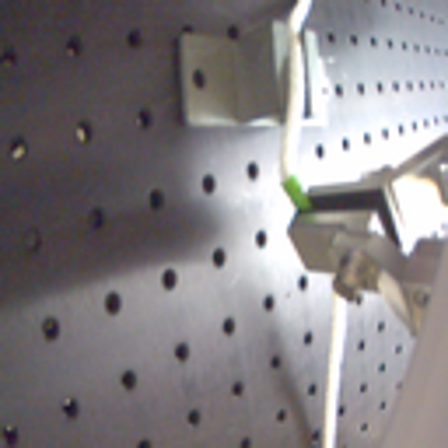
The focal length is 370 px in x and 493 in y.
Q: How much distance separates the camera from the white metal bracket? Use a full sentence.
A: From the lens, the white metal bracket is about 15.5cm away.
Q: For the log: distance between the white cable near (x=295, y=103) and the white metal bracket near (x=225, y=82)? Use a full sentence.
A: The distance separating the white cable near (x=295, y=103) and the white metal bracket near (x=225, y=82) is roughly 3.4cm.
